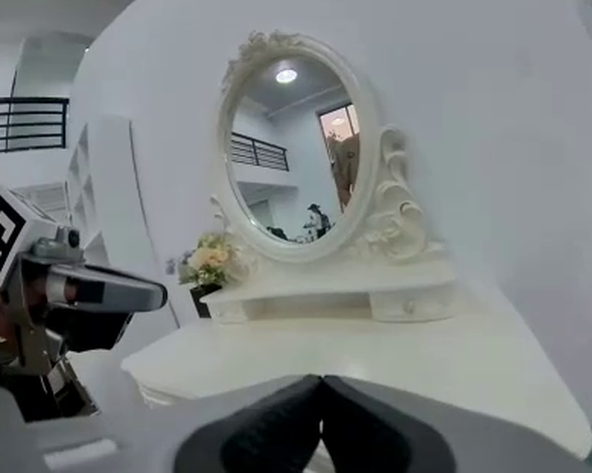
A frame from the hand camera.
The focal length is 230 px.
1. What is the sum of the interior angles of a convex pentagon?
The interior angles of a convex pentagon sum to 540 degrees.
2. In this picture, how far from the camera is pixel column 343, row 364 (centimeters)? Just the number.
35.9
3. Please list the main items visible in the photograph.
Oval mirror, white dressing table, flowers, railing, shelves, robotic equipment
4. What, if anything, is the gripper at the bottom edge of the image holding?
Nothing
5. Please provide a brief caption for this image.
Ornate white vanity viewed from a gripper camera
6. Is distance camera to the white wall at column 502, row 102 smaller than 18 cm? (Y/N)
N
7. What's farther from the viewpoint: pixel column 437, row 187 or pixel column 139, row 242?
pixel column 139, row 242
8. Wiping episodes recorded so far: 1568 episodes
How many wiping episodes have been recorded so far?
A total of 1568 episodes have been recorded so far.
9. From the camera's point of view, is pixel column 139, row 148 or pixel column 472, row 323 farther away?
pixel column 139, row 148
